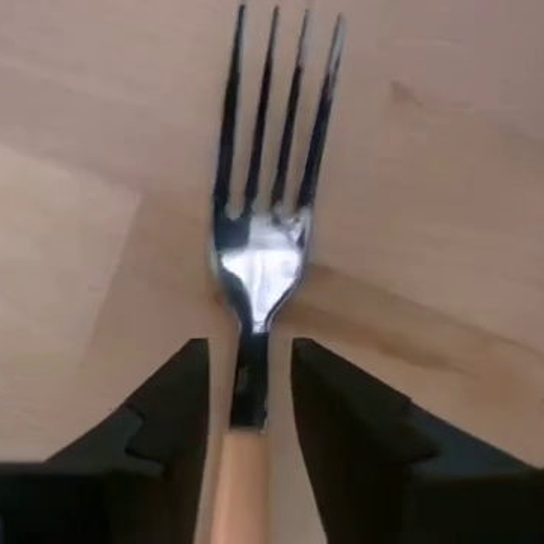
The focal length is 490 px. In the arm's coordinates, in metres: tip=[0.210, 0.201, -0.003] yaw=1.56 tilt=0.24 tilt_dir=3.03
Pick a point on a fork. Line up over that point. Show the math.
Fork: pixel (260, 239)
Spot straight below the gripper: (255, 356)
Error right in the image: about 0.001 m
Error up in the image: about 0.026 m
Image right, in the arm's axes = (cos(yaw), sin(yaw)) = (cos(1.56), sin(1.56)) = (0.011, 1.000)
Image up, in the arm's axes = (-sin(yaw), cos(yaw)) = (-1.000, 0.011)
Move = error right * image right + error up * image up = 0.001 * (0.011, 1.000) + 0.026 * (-1.000, 0.011) = (-0.026, 0.001) m
Goal = tip + move = (0.210, 0.201) + (-0.026, 0.001) = (0.184, 0.202) m
Length of the move = sqrt((-0.026)^2 + 0.001^2) = 0.026 m
Lined up before the move (within 0.02 m)? 0.026 >= 0.02, so no
